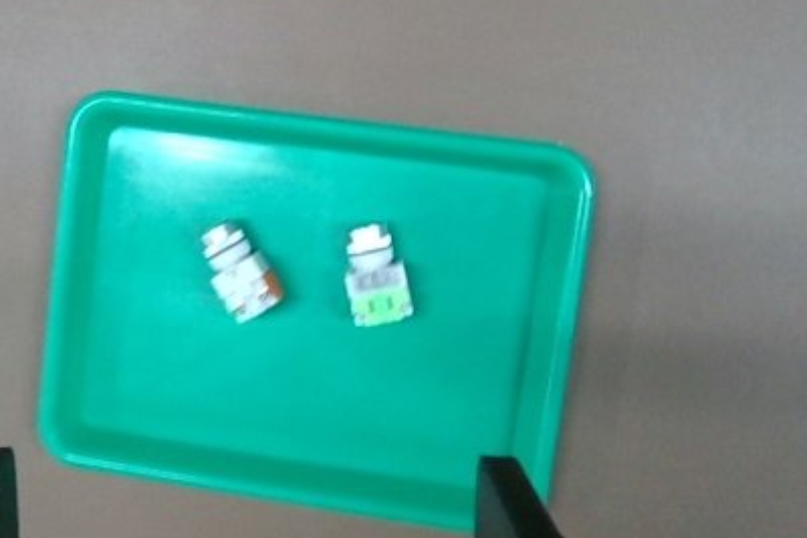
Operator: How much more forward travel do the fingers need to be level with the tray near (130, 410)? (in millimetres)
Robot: 370
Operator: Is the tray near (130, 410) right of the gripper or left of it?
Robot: left
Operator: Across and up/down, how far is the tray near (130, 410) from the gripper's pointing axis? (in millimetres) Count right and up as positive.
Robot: [-106, -112]
